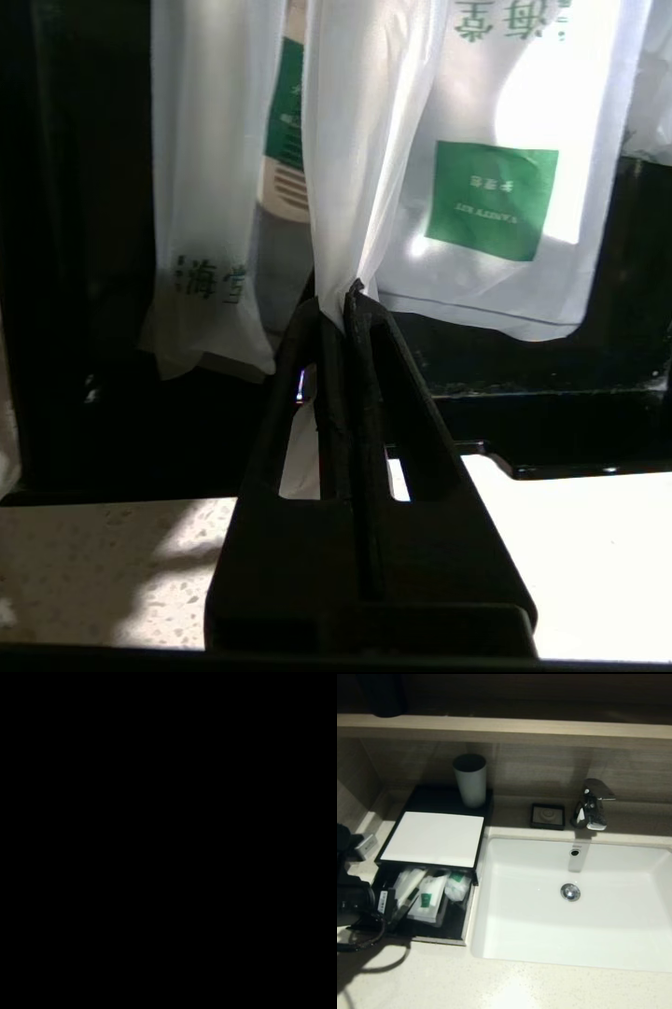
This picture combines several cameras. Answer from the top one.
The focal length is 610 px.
proximity winner the green label @ (495, 195) vs the long slim packet @ (364, 140): the long slim packet
required jaw opening for the green label @ (495, 195): 29 millimeters
